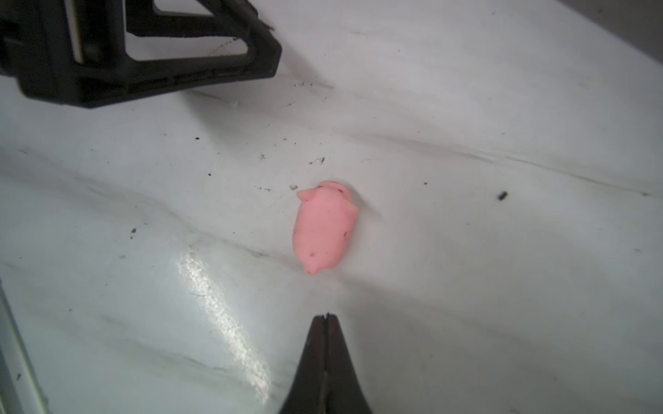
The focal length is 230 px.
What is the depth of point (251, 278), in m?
0.134
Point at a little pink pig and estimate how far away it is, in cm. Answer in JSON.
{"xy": [328, 210], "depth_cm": 11.9}
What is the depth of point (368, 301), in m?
0.128
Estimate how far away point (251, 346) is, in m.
0.124
